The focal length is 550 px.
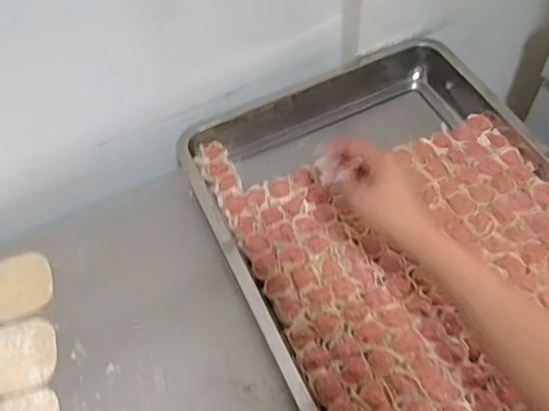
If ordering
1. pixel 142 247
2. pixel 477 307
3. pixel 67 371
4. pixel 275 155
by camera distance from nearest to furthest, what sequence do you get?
pixel 477 307 < pixel 67 371 < pixel 142 247 < pixel 275 155

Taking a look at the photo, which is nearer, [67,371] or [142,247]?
[67,371]

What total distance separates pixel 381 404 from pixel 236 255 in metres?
0.208

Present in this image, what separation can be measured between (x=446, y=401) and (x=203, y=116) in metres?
0.441

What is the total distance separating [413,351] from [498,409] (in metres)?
0.088

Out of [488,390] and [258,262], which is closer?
[488,390]

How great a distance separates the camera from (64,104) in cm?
67.1

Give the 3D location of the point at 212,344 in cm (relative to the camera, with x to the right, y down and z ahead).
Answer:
(-6.7, 15.0, 59.3)

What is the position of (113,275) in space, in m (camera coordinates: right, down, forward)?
(-0.188, 0.082, 0.640)

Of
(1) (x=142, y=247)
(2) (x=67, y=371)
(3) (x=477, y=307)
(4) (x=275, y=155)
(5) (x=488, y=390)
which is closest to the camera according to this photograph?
(3) (x=477, y=307)

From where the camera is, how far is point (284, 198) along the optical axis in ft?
2.148

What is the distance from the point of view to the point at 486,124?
0.691 meters

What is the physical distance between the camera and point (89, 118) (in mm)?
682

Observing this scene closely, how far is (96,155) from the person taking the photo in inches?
27.62

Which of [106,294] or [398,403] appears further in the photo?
[106,294]

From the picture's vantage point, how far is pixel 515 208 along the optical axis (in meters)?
0.626

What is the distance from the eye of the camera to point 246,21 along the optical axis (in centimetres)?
68.0

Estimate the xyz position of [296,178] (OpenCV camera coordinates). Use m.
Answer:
(0.027, -0.032, 0.670)

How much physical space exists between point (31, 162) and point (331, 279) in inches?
16.12

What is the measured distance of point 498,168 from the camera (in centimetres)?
65.9

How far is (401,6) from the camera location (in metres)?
0.704

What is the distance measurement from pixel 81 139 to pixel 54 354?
0.265m

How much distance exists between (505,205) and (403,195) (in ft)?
0.733
